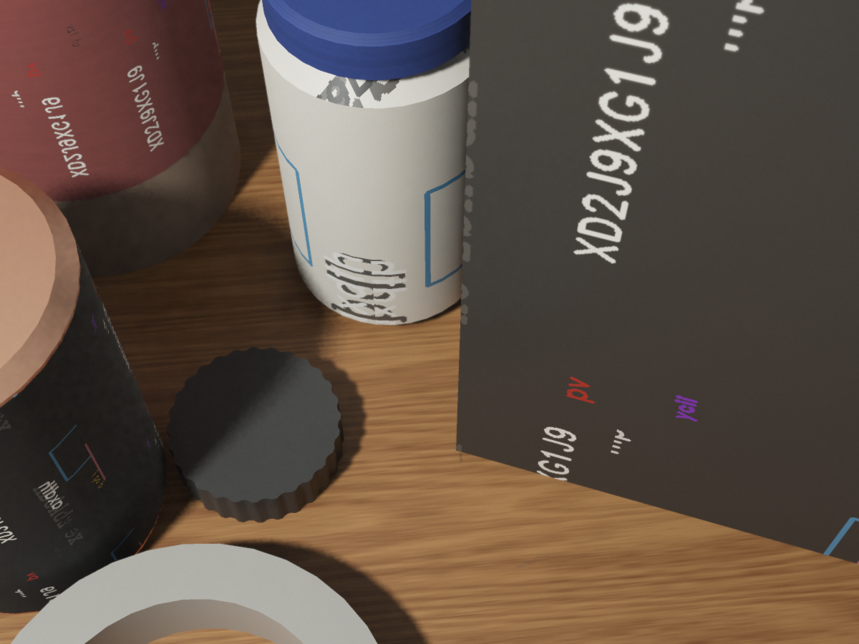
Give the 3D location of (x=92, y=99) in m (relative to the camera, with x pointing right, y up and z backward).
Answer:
(-0.089, 0.059, -0.327)

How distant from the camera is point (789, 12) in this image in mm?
191

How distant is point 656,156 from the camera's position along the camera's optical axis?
22.7 centimetres

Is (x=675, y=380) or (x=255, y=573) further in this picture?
(x=255, y=573)

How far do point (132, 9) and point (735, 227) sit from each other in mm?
166

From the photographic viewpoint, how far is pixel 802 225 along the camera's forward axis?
231 millimetres

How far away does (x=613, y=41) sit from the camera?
0.21 m

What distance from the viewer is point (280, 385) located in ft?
1.17

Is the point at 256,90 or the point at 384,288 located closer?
the point at 384,288

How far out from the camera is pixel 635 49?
20.7 cm

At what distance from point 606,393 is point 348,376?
9.7 cm

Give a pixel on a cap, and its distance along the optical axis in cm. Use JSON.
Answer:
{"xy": [256, 434], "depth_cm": 34.7}

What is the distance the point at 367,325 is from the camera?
382 millimetres

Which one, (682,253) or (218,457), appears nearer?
(682,253)

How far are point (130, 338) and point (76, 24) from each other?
10.9 centimetres

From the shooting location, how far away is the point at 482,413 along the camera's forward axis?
0.34 meters

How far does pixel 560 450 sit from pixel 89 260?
0.521ft

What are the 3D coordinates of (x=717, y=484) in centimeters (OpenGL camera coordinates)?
(7.6, -4.3, -32.7)
